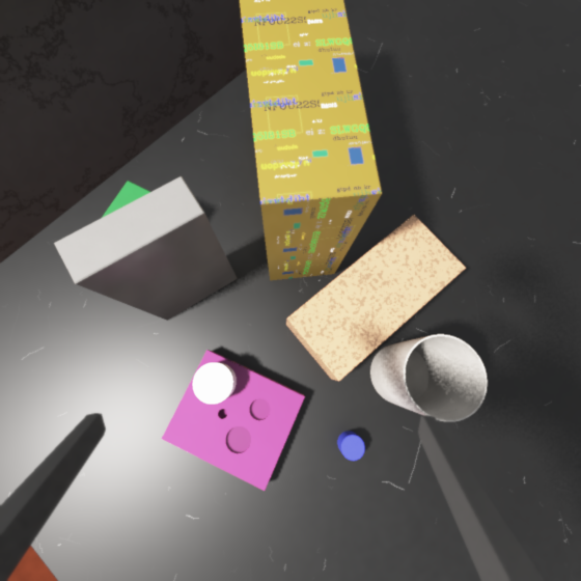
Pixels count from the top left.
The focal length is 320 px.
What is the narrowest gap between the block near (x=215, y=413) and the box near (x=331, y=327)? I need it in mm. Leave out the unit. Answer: 35
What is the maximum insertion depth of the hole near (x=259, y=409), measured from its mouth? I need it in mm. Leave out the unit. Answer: 5
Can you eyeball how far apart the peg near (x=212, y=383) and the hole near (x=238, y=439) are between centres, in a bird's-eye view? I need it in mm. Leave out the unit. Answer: 62
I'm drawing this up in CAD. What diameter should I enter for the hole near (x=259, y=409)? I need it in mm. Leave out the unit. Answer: 22
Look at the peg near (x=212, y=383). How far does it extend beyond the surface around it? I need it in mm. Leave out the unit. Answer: 26
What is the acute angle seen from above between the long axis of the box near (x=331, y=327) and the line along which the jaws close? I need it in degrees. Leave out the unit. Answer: 40
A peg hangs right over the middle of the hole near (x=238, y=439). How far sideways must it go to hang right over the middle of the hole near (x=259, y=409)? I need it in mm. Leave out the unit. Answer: 36
